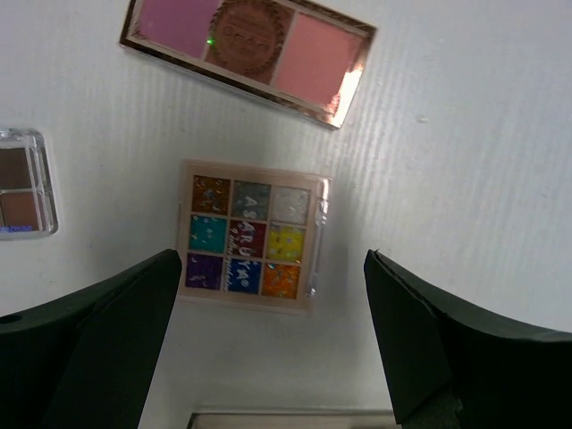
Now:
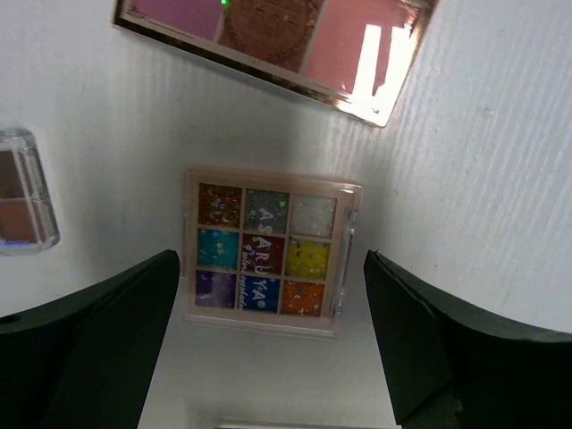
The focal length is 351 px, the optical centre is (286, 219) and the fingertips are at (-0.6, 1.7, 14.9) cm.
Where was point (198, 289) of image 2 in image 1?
[189, 271]
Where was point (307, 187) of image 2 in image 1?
[285, 179]
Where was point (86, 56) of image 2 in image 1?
[94, 70]
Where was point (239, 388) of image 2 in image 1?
[220, 370]
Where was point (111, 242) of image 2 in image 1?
[107, 230]
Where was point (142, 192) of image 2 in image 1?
[139, 185]
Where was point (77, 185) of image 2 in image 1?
[78, 179]
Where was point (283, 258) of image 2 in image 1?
[264, 242]
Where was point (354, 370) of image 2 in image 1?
[326, 349]
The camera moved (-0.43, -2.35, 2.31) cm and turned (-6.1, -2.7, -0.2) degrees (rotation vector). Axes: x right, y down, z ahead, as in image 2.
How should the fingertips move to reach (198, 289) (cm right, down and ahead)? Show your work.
Same point in image 1: (189, 271)
Lens distortion: small
With the camera's turn undone = (189, 271) rotated by (6.1, 2.7, 0.2) degrees = (207, 233)
Disparity in y = 233 − 289 = -56 px
Pixels from centre = 233 − 219 = 14 px
Depth = (focal length × move down − pixels from centre × move ahead) / disparity = (351 × (-2.35) − 14 × 2.31) / (-56) = (-824.85 − 32.34) / (-56) = -857.19 / (-56) = 15.3 cm
Right of the camera = (x − centre x) × depth / focal length = (198 − 286) × 15.3 / 351 = -3.8 cm
Down from the camera = (y − centre y) × depth / focal length = (289 − 219) × 15.3 / 351 = 3.1 cm
From the fingertips = (right, down, depth) − fingertips = (-3.8, 3.1, 15.3) − (-0.6, 1.7, 14.9) = (-3.2, 1.4, 0.4) cm
Is that point where the fingertips would close? maybe
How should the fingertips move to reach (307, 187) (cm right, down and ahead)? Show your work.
Same point in image 1: (285, 179)
Lens distortion: small
With the camera's turn undone = (285, 179) rotated by (6.1, 2.7, 0.2) degrees = (302, 140)
Disparity in y = 140 − 187 = -47 px
Pixels from centre = 140 − 219 = -79 px
Depth = (focal length × move down − pixels from centre × move ahead) / disparity = (351 × (-2.35) − (-79) × 2.31) / (-47) = (-824.85 − (-182.49)) / (-47) = -642.36 / (-47) = 13.7 cm
Right of the camera = (x − centre x) × depth / focal length = (307 − 286) × 13.7 / 351 = 0.8 cm
Down from the camera = (y − centre y) × depth / focal length = (187 − 219) × 13.7 / 351 = -1.2 cm
From the fingertips = (right, down, depth) − fingertips = (0.8, -1.2, 13.7) − (-0.6, 1.7, 14.9) = (1.4, -2.9, -1.2) cm
Is that point where the fingertips would close? no
